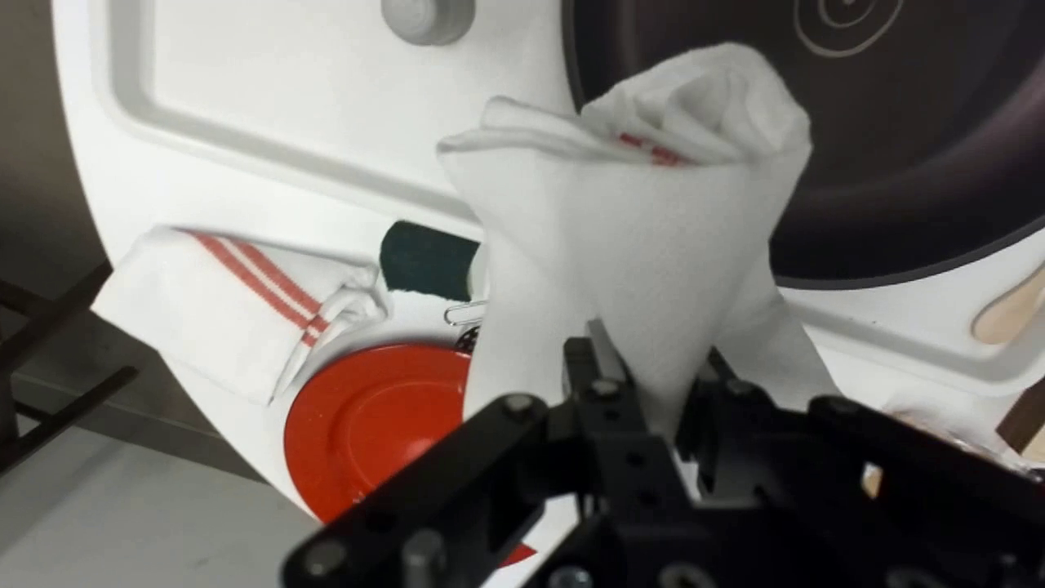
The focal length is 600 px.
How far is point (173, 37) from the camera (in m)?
0.381
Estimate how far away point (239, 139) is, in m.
0.400
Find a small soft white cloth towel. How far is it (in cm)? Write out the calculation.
Position in the image: (237, 305)
Edge pixels: (100, 293), (333, 337)
Span in pixels = √((333 − 100)² + (337 − 293)²) = 237 px
Real span ≈ 17.7 cm
Distance = focal length × real span ÷ span in pixels = 600 × 17.7 ÷ 237 = 44.8 cm
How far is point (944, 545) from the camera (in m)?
0.103
